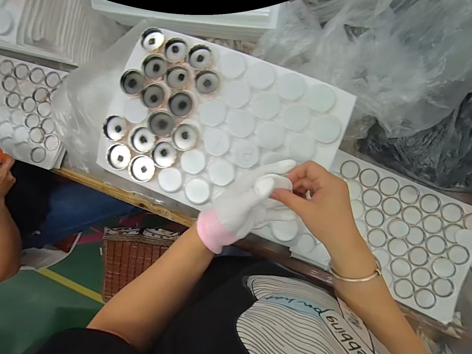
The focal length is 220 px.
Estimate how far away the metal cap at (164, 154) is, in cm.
39.8
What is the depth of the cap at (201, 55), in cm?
39.6
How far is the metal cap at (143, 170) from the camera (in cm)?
40.2
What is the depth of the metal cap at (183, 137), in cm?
39.4
